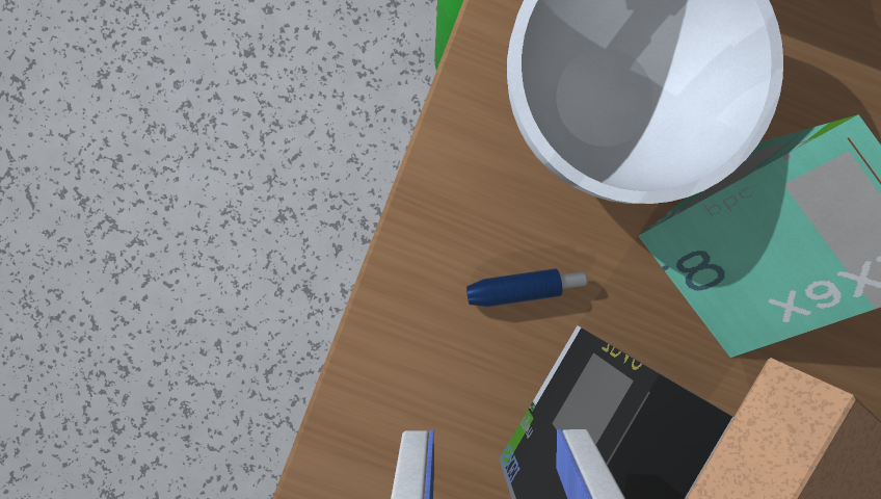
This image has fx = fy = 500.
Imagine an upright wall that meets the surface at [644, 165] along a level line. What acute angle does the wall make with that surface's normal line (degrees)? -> 51°
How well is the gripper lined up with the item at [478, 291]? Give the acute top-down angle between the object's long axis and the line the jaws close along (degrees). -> 7°
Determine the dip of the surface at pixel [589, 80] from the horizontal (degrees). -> 0°
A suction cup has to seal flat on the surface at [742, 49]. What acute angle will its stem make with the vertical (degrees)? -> 75°
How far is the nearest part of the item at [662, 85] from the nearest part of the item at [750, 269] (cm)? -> 1.2 cm
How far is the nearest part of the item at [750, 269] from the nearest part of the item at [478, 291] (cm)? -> 2.7 cm
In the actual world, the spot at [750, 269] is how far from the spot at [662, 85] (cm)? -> 7.6 cm
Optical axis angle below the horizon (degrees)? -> 88°
